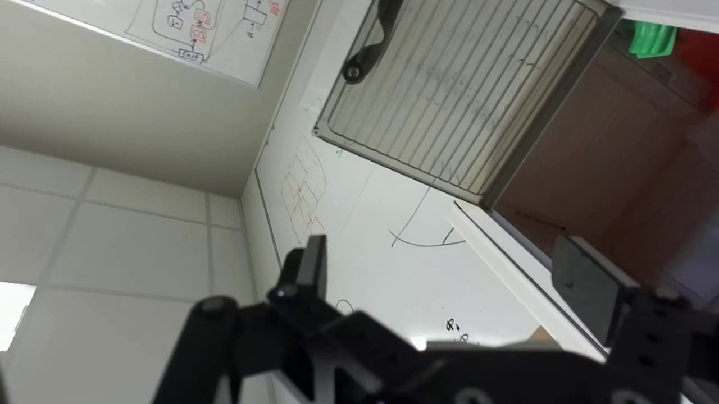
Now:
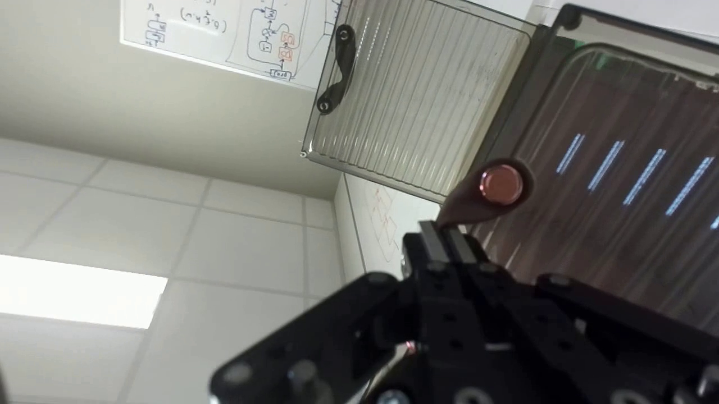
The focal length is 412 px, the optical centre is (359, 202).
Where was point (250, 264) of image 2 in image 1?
[145, 268]
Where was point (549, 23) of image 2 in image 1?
[625, 4]
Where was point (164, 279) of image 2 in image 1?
[31, 288]
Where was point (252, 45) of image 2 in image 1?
[159, 18]
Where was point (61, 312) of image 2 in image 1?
out of view
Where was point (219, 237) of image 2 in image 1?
[106, 236]
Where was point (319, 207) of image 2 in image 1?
[225, 205]
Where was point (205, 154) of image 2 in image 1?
[89, 137]
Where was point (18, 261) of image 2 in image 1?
out of view
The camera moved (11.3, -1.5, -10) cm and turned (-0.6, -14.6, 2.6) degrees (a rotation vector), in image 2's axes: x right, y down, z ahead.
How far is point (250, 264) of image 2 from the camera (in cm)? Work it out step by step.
Same point in image 1: (145, 268)
Lens distortion: small
Without the rotation = (145, 268) rotated by (0.6, 14.6, -2.6) degrees = (268, 264)
Shift in x = 268 − 250 = 18 px
Pixels from centre = 268 − 359 = -91 px
Depth = (focal length × move right − pixels from centre × move ahead) ÷ shift = (412 × 11.3 − (-91) × (-10)) ÷ 18 = (4655.6 − 910) ÷ 18 = 3745.6 ÷ 18 = 208.1 cm
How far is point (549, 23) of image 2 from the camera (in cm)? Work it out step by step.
Same point in image 1: (625, 4)
Lens distortion: small
Without the rotation = (625, 4) rotated by (0.6, 14.6, -2.6) degrees = (797, -67)
Shift in x = 797 − 549 = 248 px
Pixels from centre = 797 − 359 = 438 px
Depth = (focal length × move right − pixels from centre × move ahead) ÷ shift = (412 × 11.3 − 438 × (-10)) ÷ 248 = (4655.6 − (-4380)) ÷ 248 = 9035.6 ÷ 248 = 36.4 cm
